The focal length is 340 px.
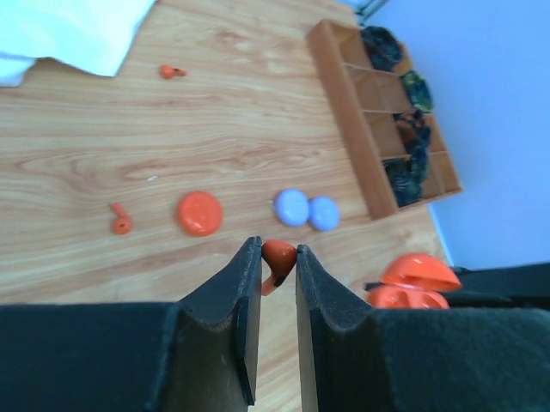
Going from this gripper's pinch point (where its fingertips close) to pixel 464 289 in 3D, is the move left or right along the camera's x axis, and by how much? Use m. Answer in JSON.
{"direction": "right", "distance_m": 0.115}

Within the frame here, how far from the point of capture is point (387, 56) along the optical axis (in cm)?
60.7

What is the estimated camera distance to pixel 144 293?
12.35 inches

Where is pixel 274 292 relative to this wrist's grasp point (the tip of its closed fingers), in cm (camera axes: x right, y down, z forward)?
(-0.6, 8.1, 25.0)

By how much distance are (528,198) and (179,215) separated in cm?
63.0

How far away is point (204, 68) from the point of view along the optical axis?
1.432ft

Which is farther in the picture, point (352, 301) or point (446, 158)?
point (446, 158)

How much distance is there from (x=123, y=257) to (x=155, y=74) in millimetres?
218

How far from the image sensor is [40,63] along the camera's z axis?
31.8 cm

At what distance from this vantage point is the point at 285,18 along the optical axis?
0.575 meters

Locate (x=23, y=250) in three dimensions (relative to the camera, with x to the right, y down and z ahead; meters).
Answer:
(-0.208, 0.033, 0.269)

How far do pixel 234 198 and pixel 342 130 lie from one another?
0.257m

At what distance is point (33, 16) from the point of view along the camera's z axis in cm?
29.6

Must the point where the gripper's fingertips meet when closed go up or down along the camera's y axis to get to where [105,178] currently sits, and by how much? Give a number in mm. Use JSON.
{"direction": "up", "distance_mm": 48}

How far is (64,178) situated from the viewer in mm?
301

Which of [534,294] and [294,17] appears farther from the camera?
[294,17]

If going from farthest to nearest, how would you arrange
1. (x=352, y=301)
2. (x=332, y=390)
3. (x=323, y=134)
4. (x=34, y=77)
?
(x=323, y=134), (x=34, y=77), (x=352, y=301), (x=332, y=390)

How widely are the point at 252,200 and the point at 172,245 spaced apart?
0.387 ft

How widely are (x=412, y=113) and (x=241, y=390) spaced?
60.3 cm

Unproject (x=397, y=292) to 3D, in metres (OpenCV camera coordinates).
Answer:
(0.066, 0.047, 0.188)

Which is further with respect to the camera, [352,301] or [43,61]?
[43,61]

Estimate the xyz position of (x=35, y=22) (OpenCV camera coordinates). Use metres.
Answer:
(-0.216, -0.165, 0.293)

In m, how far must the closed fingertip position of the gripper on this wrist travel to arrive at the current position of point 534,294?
0.156

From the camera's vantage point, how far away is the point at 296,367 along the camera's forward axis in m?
0.387

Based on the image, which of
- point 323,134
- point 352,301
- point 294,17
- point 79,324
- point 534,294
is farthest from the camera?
point 294,17

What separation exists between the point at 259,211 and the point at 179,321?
0.385 m

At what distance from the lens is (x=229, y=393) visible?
0.213 ft
